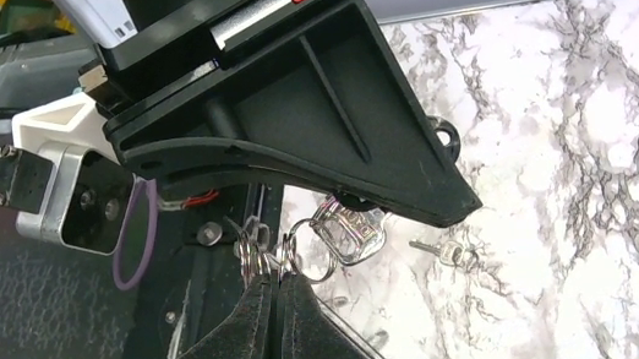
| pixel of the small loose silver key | (442, 250) |
